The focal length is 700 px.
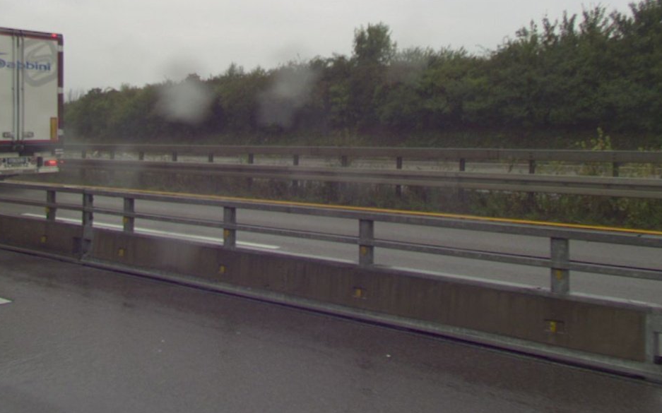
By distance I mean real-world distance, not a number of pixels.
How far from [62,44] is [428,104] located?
2759 cm

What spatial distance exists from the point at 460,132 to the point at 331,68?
13506mm

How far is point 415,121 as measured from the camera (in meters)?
42.4

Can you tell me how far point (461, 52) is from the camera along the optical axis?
43473 millimetres

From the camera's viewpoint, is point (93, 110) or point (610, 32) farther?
point (610, 32)

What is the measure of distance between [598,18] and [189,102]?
28.0 m

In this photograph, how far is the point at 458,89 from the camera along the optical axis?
39.6 meters

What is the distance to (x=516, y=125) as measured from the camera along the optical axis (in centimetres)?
3875

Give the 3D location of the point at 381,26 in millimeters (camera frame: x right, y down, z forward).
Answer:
(3310, -11492, 45869)

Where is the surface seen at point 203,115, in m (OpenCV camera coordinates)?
(-9.36, -6.43, 50.52)

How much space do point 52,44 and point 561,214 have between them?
11.4m

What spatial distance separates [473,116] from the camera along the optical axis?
38.7 m

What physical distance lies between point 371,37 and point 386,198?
3252cm

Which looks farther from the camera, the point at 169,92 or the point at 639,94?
the point at 169,92

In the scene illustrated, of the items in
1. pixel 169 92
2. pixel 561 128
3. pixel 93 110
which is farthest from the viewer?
pixel 169 92

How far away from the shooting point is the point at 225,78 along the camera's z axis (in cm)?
5436

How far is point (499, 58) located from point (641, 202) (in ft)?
98.4

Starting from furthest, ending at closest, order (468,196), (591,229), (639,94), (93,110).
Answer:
(639,94)
(93,110)
(468,196)
(591,229)

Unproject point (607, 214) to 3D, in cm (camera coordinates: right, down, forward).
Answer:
(446, 10, 1216)

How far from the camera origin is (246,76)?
54.3m

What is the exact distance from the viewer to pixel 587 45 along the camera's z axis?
36.2 m

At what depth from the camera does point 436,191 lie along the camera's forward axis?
45.5ft
